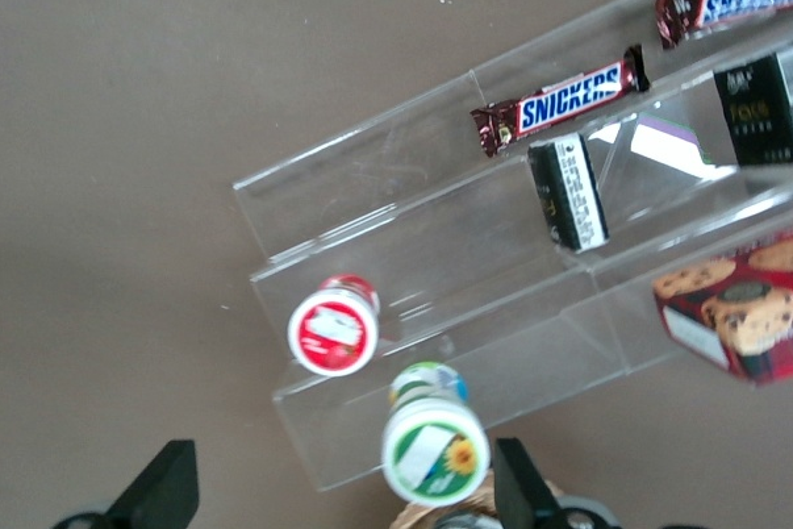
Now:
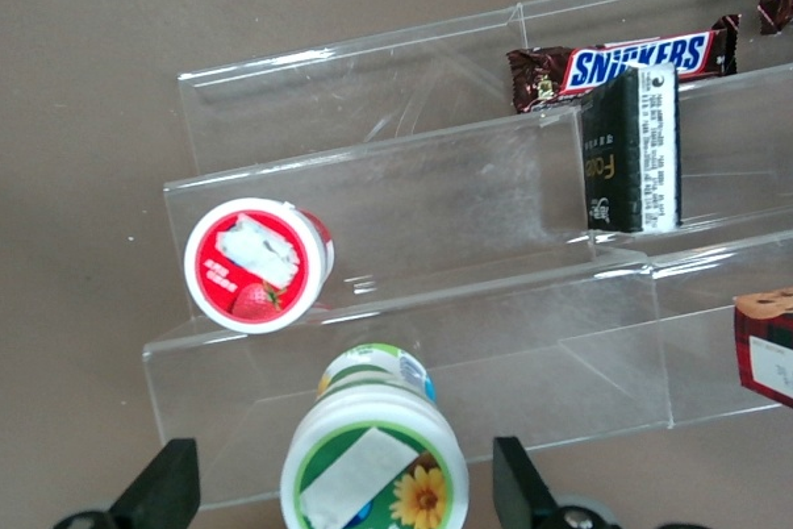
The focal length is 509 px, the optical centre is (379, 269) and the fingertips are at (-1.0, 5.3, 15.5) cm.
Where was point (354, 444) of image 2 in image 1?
[418, 435]
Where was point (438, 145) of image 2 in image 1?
[433, 205]
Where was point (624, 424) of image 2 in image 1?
[595, 377]
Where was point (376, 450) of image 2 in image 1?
[431, 436]
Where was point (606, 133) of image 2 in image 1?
[545, 185]
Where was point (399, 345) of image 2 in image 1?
[435, 359]
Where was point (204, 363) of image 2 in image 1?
[314, 394]
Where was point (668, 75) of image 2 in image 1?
[576, 142]
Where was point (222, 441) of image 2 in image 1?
[337, 441]
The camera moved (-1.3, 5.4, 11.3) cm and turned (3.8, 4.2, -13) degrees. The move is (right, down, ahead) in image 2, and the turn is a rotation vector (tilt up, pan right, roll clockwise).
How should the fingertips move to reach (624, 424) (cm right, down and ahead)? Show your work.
Match in image 1: (595, 377)
Lens distortion: small
Without the rotation = (595, 377) rotated by (-3.8, -4.2, 13) degrees = (523, 451)
Parallax in x = 523 - 624 = -101 px
Pixels from centre = 523 - 379 = 144 px
Depth = (focal length * move right - pixels from centre * move ahead) / parallax = (509 * (-1.3) - 144 * 11.3) / (-101) = (-661.7 - 1627.2) / (-101) = -2288.9 / (-101) = 22.7 cm
Right of the camera = (x - centre x) * depth / focal length = (624 - 379) * 22.7 / 509 = 10.9 cm
Down from the camera = (y - centre y) * depth / focal length = (424 - 269) * 22.7 / 509 = 6.9 cm
Offset = (right, down, depth) - fingertips = (10.9, 6.9, 22.7) - (-1.0, 5.3, 15.5) = (11.9, 1.6, 7.2) cm
If I closed now, would that point be between the fingertips? no
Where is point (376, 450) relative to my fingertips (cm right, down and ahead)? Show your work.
Match in image 1: (431, 436)
Lens distortion: small
Without the rotation = (431, 436) rotated by (-3.8, -4.2, 13) degrees = (351, 477)
Parallax in y = 477 - 450 = 27 px
Pixels from centre = 477 - 269 = 208 px
Depth = (focal length * move down - pixels from centre * move ahead) / parallax = (509 * 5.4 - 208 * 11.3) / 27 = (2748.6 - 2350.4) / 27 = 398.2 / 27 = 14.7 cm
Right of the camera = (x - centre x) * depth / focal length = (376 - 379) * 14.7 / 509 = -0.1 cm
Down from the camera = (y - centre y) * depth / focal length = (450 - 269) * 14.7 / 509 = 5.2 cm
Offset = (right, down, depth) - fingertips = (-0.1, 5.2, 14.7) - (-1.0, 5.3, 15.5) = (0.9, -0.1, -0.8) cm
If I closed now, would that point be between the fingertips? yes
